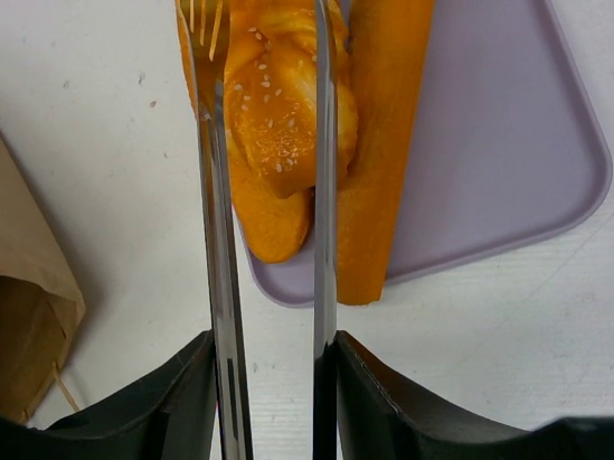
how much left or right till im lined up with the tray seen at 511,166

Approximately 13.9 centimetres to the right.

find the forward offset of the tray seen at 511,166 from the fingertips along the gripper's pointing direction

Something like 13.1 centimetres.

